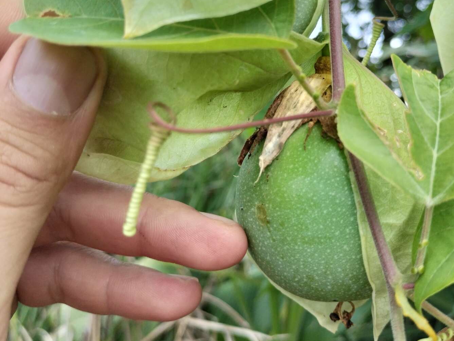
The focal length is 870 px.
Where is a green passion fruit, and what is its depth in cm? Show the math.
Pixel: (304, 218)
Edge pixels: (287, 139), (330, 301)
Apparent size = sqrt((330 - 287)^2 + (301 - 139)^2) = 168 px
True size: about 5.3 cm
Depth = focal length * true size / apparent size = 870 * 5.3 / 168 = 27.4 cm
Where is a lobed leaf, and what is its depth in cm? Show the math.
Pixel: (382, 190)
Edge pixels: (366, 67), (376, 339)
Apparent size = sqrt((376 - 366)^2 + (339 - 67)^2) = 272 px
True size: about 8.7 cm
Depth = focal length * true size / apparent size = 870 * 8.7 / 272 = 27.8 cm
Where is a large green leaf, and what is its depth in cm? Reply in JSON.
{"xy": [101, 9], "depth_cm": 25.4}
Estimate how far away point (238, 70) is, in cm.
27.0
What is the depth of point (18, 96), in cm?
28.1
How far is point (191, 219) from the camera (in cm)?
38.2
